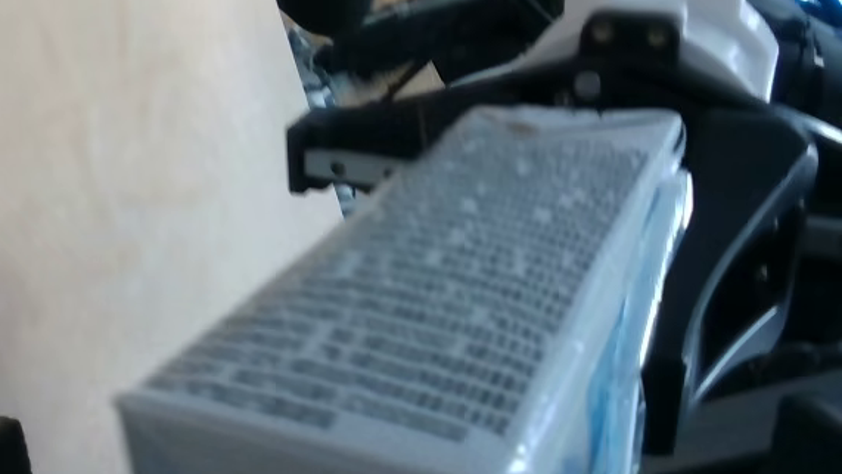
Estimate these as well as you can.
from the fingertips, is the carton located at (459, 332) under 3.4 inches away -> yes
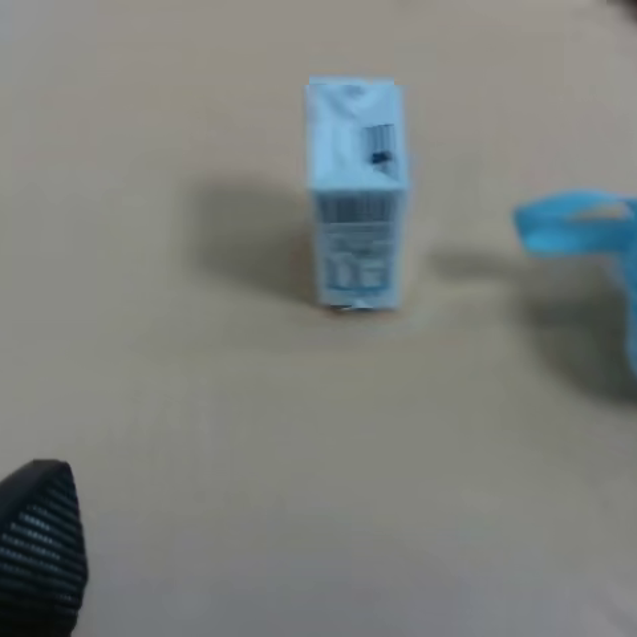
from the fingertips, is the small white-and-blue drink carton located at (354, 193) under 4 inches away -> no
